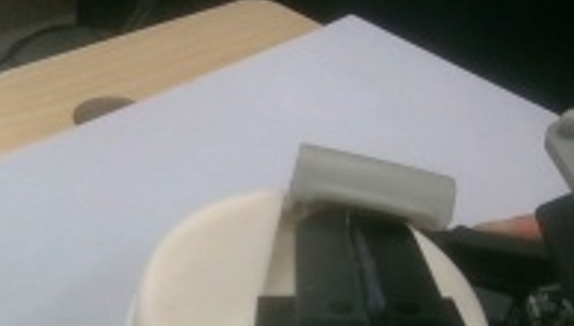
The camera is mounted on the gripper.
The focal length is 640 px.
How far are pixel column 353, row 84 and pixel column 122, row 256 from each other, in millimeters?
around 242 mm
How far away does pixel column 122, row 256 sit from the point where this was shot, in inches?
around 11.8 in
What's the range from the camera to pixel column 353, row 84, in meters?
around 0.480 m
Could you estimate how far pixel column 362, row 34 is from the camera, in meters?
around 0.554 m
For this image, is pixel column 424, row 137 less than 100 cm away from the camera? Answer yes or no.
yes
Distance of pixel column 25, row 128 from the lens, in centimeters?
around 40.1 cm
